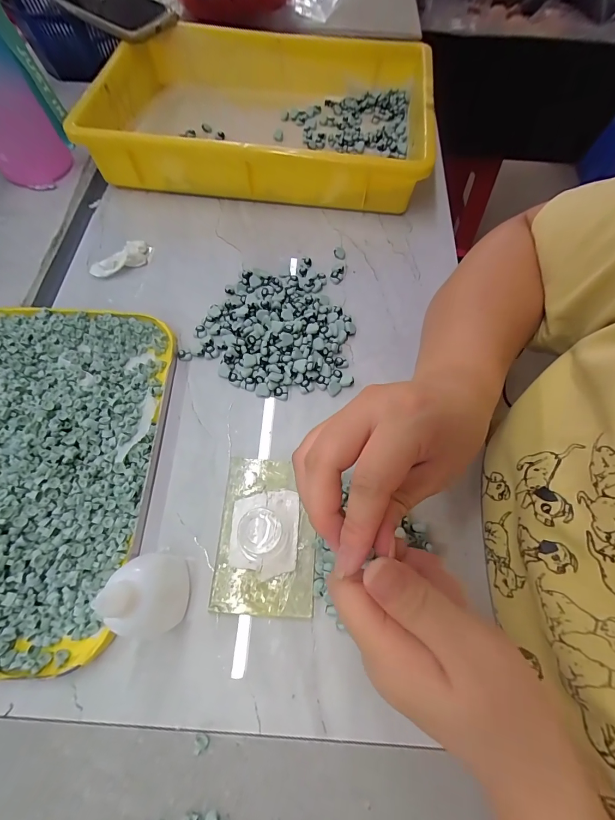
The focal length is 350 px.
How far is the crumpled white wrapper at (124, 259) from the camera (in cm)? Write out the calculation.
Edge pixels: (89, 268), (152, 248)
Physical size ~ 6.7 cm
Size in the image = sqrt((152 - 89)**2 + (268 - 248)**2) = 66 px
Depth = focal length * physical size / size in the image = 350 * 6.7 / 66 = 35.5 cm
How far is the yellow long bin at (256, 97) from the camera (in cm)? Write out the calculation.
Edge pixels: (66, 115), (436, 148)
Physical size ~ 43.2 cm
Size in the image = sqrt((436 - 66)**2 + (148 - 115)**2) = 371 px
Depth = focal length * physical size / size in the image = 350 * 43.2 / 371 = 40.8 cm
